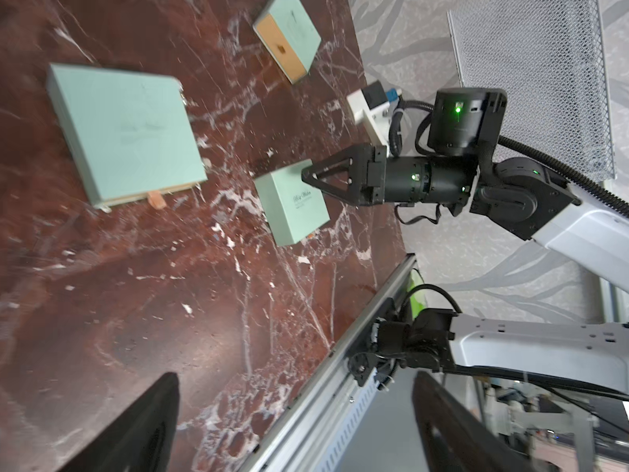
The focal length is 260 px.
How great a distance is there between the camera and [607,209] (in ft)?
0.95

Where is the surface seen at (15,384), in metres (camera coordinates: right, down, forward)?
(-0.204, 0.095, 0.164)

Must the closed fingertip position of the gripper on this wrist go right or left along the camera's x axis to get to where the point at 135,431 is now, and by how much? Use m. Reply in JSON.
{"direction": "left", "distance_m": 0.040}

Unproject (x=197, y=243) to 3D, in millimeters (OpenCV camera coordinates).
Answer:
(-128, 7, 277)

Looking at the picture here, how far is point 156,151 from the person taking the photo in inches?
8.67

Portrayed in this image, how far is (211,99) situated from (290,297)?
26.2cm

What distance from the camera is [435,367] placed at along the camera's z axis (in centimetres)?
45.1

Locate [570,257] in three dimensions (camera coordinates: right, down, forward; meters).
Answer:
(0.275, 0.022, 0.308)

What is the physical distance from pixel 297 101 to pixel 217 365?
0.39 metres

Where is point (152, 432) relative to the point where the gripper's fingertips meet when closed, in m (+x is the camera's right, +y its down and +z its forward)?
(-0.041, 0.004, -0.021)

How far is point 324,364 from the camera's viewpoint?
422 mm

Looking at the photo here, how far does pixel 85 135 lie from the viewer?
0.594ft

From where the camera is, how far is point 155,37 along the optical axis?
0.867 feet

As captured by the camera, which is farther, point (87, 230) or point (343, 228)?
point (343, 228)

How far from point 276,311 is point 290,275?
2.09 inches

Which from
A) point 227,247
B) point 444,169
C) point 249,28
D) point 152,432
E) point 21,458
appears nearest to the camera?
point 152,432

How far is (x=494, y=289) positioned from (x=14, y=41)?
897 millimetres

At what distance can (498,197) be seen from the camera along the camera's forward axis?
0.971ft

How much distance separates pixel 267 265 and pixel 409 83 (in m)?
0.59

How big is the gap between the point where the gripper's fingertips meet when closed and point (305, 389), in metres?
0.33

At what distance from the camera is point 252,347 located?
0.32m

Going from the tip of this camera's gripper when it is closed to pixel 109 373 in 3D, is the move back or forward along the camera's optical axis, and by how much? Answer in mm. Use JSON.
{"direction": "forward", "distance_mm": 110}

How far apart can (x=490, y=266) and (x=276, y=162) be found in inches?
23.93

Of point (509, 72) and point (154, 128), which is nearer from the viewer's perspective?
point (154, 128)

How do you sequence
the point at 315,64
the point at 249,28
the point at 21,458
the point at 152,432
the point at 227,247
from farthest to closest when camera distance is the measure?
the point at 315,64
the point at 249,28
the point at 227,247
the point at 21,458
the point at 152,432

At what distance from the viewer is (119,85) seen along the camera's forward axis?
0.20 m

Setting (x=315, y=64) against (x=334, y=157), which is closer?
(x=334, y=157)
